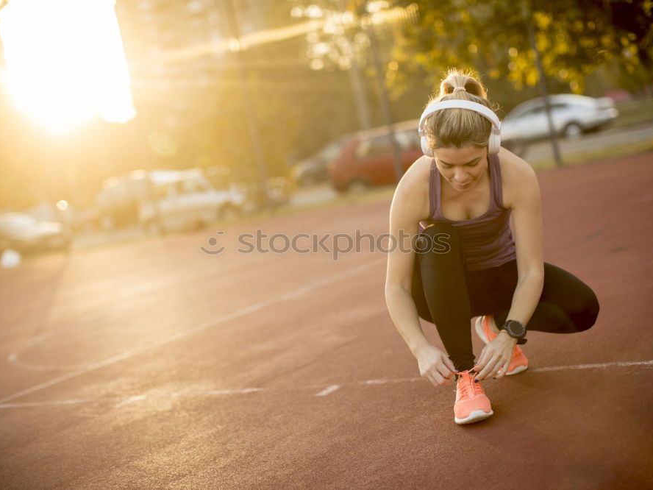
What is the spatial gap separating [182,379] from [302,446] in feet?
6.76

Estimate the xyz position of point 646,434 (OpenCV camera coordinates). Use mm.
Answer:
(1326, 784, 3053)

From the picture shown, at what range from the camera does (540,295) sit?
3561 millimetres

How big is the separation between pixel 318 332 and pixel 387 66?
1082 centimetres

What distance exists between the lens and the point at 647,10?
8.21m

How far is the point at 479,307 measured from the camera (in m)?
3.86

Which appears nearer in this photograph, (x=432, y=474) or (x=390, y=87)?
(x=432, y=474)

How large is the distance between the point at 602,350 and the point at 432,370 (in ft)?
4.69

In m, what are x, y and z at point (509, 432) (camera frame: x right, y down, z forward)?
(0.83, 0.85, 3.36)

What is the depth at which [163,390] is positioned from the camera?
17.5ft

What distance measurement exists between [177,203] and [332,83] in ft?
88.3

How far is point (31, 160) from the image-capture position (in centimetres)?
2685

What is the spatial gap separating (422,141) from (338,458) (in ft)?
5.04

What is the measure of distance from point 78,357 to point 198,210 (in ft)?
51.3

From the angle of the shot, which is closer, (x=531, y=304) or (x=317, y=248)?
(x=531, y=304)

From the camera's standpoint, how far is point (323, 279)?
895cm

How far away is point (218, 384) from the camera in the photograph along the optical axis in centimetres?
524

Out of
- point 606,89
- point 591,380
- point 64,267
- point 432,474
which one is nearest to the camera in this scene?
point 432,474

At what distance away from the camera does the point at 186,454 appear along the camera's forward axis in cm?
394

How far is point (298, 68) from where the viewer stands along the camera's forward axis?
1827 inches

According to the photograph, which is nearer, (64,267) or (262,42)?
(64,267)

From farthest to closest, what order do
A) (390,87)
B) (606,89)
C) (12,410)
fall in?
(606,89) → (390,87) → (12,410)

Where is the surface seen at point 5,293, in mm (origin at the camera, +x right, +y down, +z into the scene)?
(-6730, 1010, 15432)
